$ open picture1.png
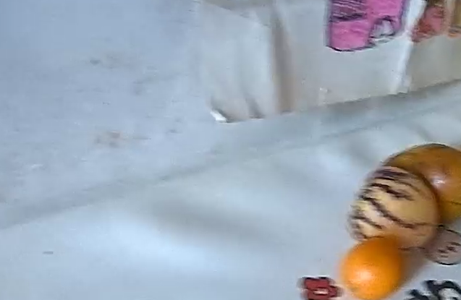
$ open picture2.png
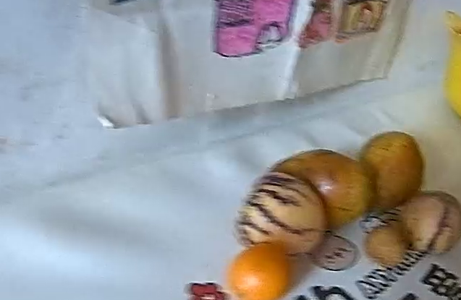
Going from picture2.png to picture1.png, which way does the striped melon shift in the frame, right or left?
Right.
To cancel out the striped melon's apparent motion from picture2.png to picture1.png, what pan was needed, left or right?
Right.
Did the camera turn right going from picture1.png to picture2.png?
Yes.
